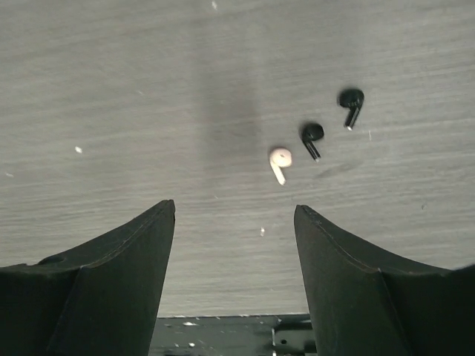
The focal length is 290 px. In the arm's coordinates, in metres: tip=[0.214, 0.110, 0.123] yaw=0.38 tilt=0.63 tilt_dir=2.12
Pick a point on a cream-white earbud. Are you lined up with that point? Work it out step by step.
Cream-white earbud: pixel (280, 156)
Where the gripper would land if lowered vertically: (250, 167)
Error right in the picture ≈ 0.026 m
Error up in the picture ≈ 0.011 m
Picture right, in the arm's axes = (cos(yaw), sin(yaw)) = (cos(0.38), sin(0.38)) = (0.929, 0.371)
Picture up, in the arm's axes = (-sin(yaw), cos(yaw)) = (-0.371, 0.929)
Move = error right · picture right + error up · picture up = 0.026 · (0.929, 0.371) + 0.011 · (-0.371, 0.929) = (0.020, 0.020) m
New position = tip + move = (0.214, 0.110) + (0.020, 0.020) = (0.234, 0.130) m
Distance to move = √(0.020² + 0.020²) = 0.028 m
Lined up (within 0.02 m)? 0.028 ≥ 0.02, so no
